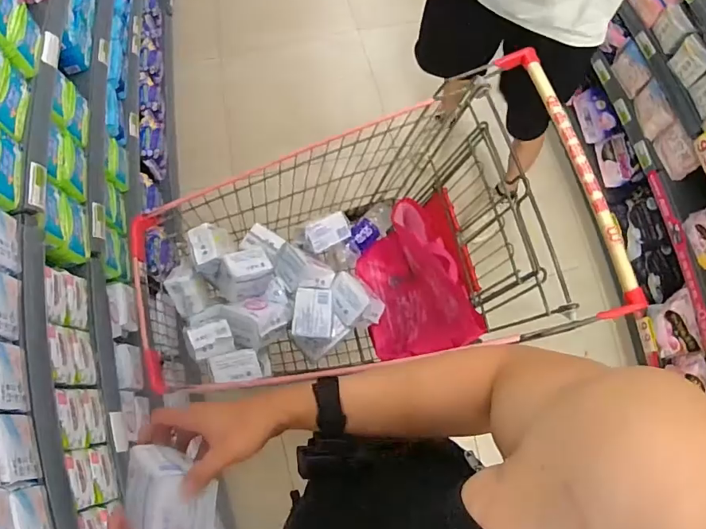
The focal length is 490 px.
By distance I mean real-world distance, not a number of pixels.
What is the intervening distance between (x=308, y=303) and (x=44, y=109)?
0.62 meters

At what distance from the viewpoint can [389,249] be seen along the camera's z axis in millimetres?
1173

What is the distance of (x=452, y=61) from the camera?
120.1cm

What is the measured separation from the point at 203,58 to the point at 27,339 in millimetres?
1560

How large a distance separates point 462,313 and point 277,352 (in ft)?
1.33

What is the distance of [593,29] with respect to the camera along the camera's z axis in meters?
0.83

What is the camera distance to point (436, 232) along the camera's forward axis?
96.8 centimetres

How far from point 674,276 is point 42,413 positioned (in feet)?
5.29

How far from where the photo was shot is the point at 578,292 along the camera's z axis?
1347 mm

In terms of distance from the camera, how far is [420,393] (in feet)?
1.42

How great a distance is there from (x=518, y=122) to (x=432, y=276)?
562 mm

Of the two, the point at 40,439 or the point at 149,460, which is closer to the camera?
the point at 149,460

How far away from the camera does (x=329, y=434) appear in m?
0.46

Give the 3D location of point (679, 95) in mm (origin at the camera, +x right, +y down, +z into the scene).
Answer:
(863, -418, 1017)

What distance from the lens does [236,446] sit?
41.4cm

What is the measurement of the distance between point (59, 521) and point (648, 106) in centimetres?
162.3

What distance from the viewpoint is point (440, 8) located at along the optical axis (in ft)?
3.44

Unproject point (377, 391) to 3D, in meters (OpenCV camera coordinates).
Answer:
(0.023, 0.118, 0.443)

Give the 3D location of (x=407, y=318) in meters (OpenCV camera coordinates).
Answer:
(0.125, 0.123, 1.113)
